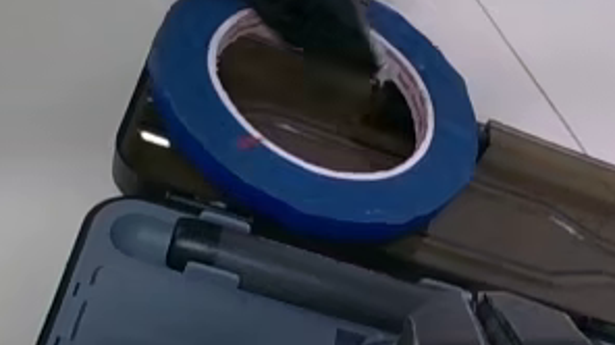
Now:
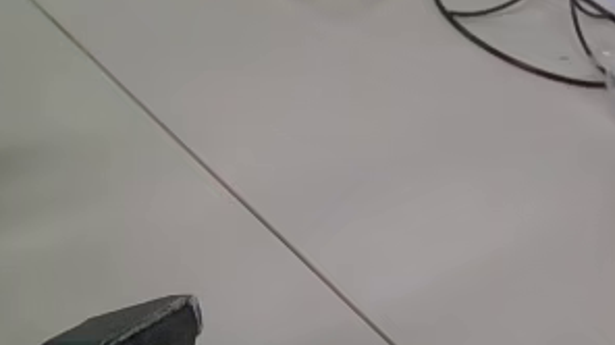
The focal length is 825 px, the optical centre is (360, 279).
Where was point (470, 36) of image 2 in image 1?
out of view
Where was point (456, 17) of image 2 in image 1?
out of view
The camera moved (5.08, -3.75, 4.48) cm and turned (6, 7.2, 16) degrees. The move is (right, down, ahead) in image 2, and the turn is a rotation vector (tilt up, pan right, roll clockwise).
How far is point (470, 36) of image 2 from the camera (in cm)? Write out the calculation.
In image 1: out of view, so can't triangulate
Depth by eye ~ 52.2 cm
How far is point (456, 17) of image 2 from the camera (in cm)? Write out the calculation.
In image 1: out of view, so can't triangulate
Depth by eye ~ 53.5 cm
